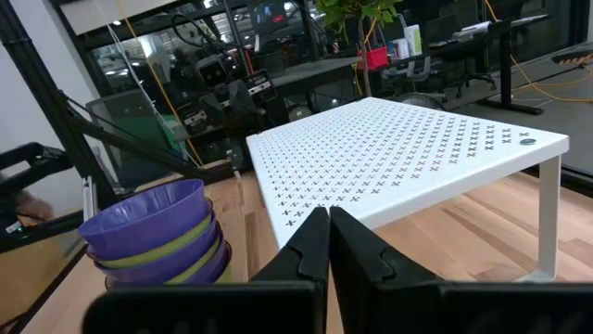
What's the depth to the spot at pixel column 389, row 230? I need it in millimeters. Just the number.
390
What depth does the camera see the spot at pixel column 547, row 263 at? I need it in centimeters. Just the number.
26.1
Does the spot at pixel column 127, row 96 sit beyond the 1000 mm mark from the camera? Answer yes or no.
yes
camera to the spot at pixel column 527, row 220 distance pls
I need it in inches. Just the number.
13.2
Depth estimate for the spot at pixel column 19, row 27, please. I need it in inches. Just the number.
22.1
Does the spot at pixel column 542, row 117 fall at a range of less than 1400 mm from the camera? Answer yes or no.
no
